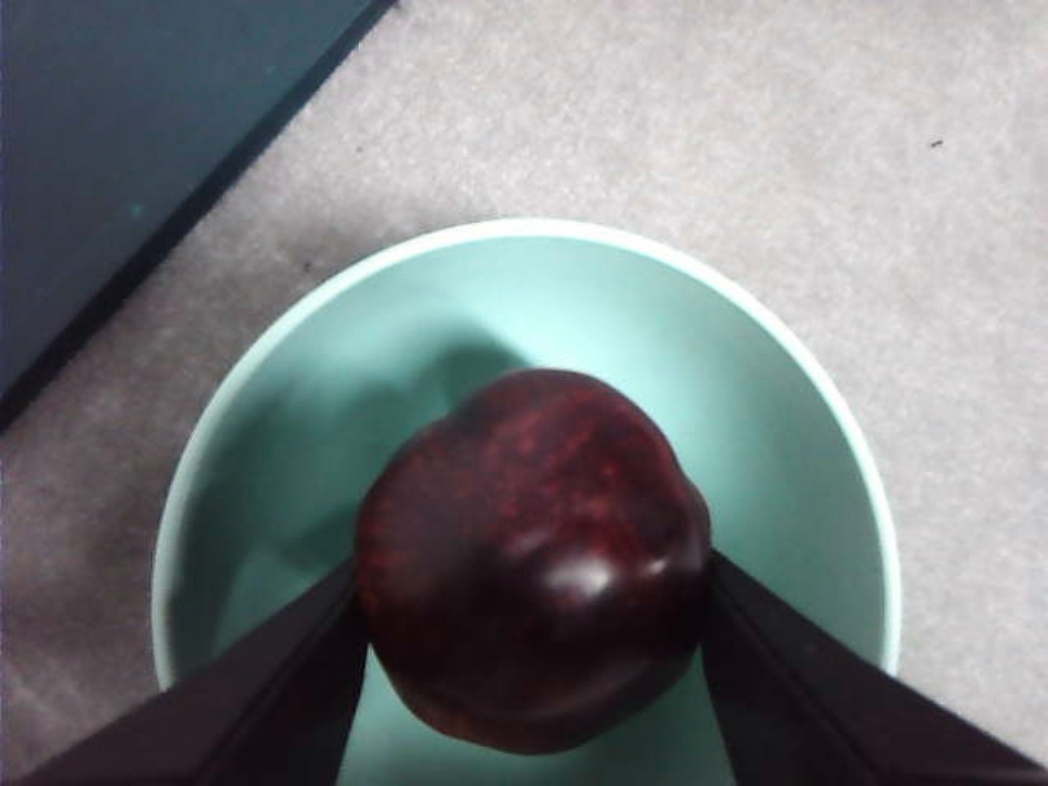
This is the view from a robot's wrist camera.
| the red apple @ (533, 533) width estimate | 1.9 inches. |
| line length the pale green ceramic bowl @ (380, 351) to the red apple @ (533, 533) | 2.9 inches. |
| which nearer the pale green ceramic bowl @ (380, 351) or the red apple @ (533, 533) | The red apple. |
